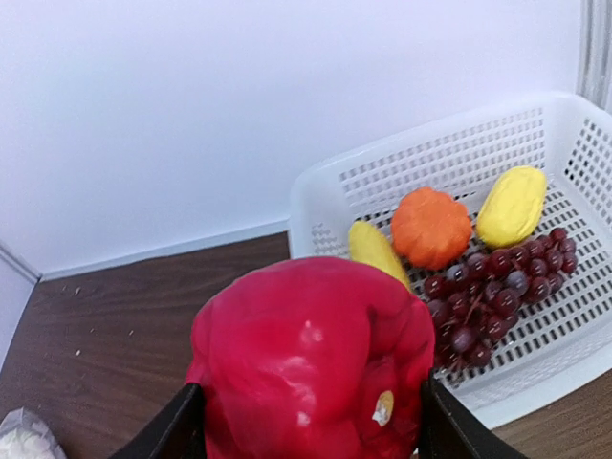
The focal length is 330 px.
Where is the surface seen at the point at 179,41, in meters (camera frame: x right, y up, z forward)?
(-0.132, 0.187, 0.271)

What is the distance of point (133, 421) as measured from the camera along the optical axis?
310mm

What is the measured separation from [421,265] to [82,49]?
1.416ft

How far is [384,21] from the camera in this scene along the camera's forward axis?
25.4cm

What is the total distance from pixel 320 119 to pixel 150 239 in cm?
35.0

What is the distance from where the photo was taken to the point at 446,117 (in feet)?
1.06

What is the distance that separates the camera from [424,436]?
0.262 ft

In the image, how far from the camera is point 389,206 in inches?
13.60

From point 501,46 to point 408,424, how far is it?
13.41 inches

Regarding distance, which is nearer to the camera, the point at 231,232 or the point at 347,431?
the point at 347,431

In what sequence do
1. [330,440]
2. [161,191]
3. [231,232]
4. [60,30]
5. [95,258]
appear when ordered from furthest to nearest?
[95,258] > [231,232] > [161,191] > [60,30] > [330,440]

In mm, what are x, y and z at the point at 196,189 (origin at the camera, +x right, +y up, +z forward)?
(-154, 51, 417)

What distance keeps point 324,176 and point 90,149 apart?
0.33 metres

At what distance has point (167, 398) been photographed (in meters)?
0.32

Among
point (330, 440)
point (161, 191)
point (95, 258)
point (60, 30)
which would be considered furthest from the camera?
point (95, 258)

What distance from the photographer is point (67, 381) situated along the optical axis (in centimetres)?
38.3

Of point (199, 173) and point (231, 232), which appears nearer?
point (199, 173)

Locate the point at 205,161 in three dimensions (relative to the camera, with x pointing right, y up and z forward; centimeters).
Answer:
(-13.1, 8.2, 38.3)

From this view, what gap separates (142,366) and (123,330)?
84 mm

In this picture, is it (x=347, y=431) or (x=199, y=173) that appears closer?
(x=347, y=431)

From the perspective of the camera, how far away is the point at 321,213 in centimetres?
31.7

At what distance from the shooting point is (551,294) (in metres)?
0.23

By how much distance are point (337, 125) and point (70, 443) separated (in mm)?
568
